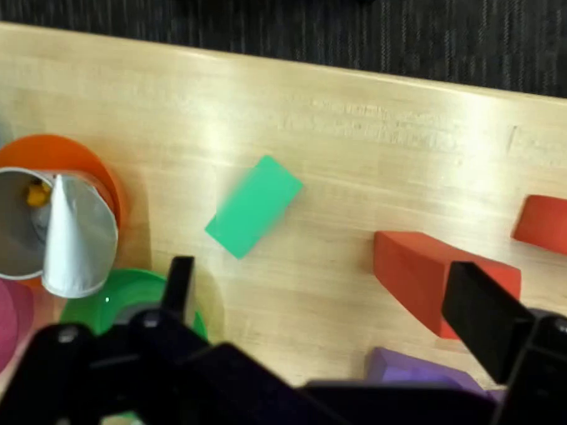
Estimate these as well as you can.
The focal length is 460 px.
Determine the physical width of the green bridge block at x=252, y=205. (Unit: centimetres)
3.9 centimetres
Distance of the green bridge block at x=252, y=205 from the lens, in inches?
13.2 inches
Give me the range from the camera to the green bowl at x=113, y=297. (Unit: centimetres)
39.1 centimetres
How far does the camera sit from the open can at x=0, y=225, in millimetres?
345 millimetres
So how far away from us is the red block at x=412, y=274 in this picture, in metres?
0.270 metres
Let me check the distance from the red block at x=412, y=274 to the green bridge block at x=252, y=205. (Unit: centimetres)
12.1 centimetres
